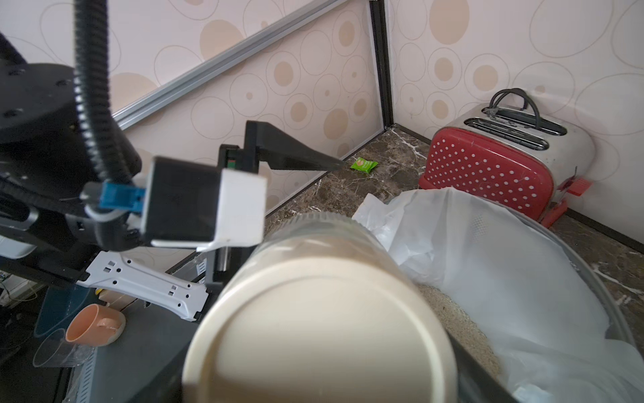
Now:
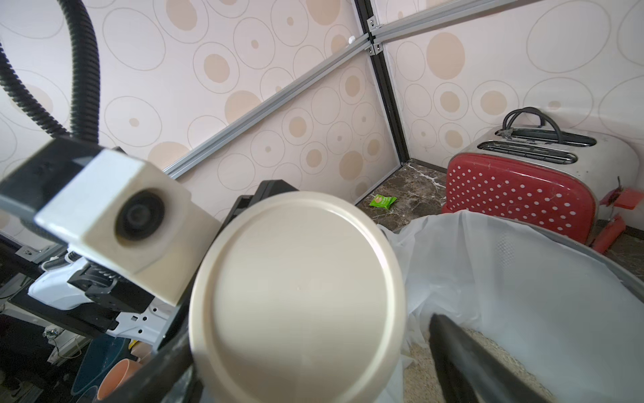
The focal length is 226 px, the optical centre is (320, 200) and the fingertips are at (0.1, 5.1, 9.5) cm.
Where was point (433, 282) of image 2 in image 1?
[412, 249]
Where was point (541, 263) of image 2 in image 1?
[508, 241]
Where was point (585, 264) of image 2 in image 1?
[545, 245]
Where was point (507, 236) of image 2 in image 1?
[484, 215]
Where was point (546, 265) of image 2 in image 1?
[511, 243]
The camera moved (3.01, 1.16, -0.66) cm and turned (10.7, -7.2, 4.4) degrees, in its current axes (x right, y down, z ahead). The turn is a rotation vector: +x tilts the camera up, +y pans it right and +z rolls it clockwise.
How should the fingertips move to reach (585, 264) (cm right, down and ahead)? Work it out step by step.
Same point in image 1: (545, 245)
Lens distortion: small
With the camera's turn undone = (545, 245) rotated by (-10.7, 7.2, -4.4) degrees = (631, 279)
Shift in x = 631 - 585 = 46 px
Pixels from centre = 631 - 320 = 311 px
Depth = (focal length * move right - pixels from centre * move ahead) / shift = (226 * 3.01 - 311 * (-0.66)) / 46 = (680.26 - (-205.26)) / 46 = 885.52 / 46 = 19.3 cm
Right of the camera ≈ 22.7 cm
Down from the camera ≈ 5.1 cm
Offset = (right, down, depth) - fingertips = (22.7, 5.1, 19.3) - (0.1, 5.1, 9.5) = (22.6, 0.0, 9.8) cm
Between the fingers? no
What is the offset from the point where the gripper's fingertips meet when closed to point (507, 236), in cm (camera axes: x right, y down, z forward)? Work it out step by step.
Same point in image 1: (484, 215)
Lens distortion: small
With the camera's turn undone = (484, 215) rotated by (-10.7, 7.2, -4.4) degrees = (540, 247)
Shift in x = 540 - 507 = 33 px
Pixels from centre = 540 - 320 = 220 px
Depth = (focal length * move right - pixels from centre * move ahead) / shift = (226 * 3.01 - 220 * (-0.66)) / 33 = (680.26 - (-145.2)) / 33 = 825.46 / 33 = 25.0 cm
Right of the camera ≈ 20.7 cm
Down from the camera ≈ 3.8 cm
Offset = (right, down, depth) - fingertips = (20.7, 3.8, 25.0) - (0.1, 5.1, 9.5) = (20.6, -1.3, 15.5) cm
Between the fingers? no
